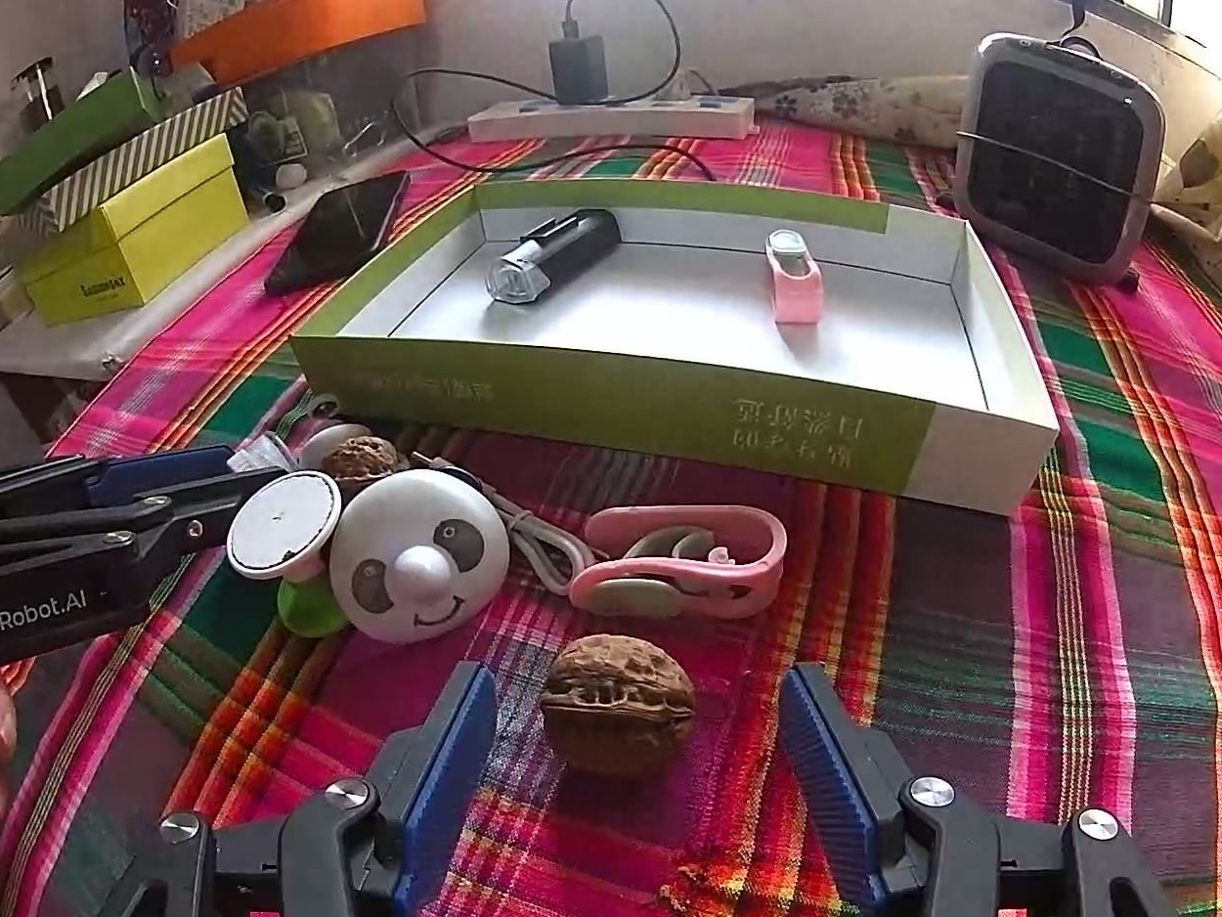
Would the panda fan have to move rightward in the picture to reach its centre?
yes

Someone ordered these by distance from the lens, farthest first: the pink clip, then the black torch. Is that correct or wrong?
wrong

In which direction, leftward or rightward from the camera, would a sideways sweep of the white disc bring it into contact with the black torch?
rightward

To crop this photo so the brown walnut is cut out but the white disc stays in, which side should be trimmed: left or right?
right

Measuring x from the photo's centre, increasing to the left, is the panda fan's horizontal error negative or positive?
positive

